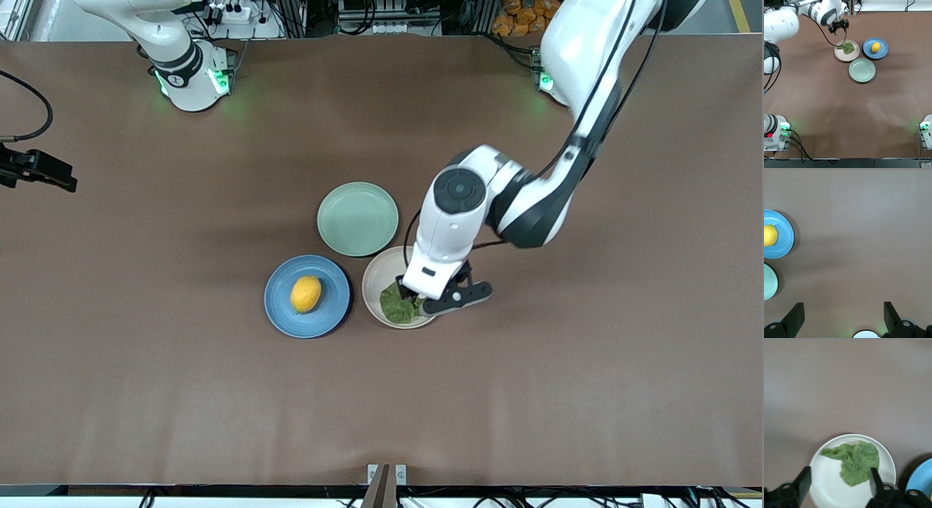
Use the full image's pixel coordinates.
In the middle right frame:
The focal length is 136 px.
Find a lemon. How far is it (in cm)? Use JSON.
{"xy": [768, 235], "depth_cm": 50.2}
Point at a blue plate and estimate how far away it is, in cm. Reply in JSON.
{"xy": [784, 245], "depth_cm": 56.8}
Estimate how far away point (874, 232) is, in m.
0.565
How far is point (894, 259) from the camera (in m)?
0.591
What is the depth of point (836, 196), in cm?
53.4
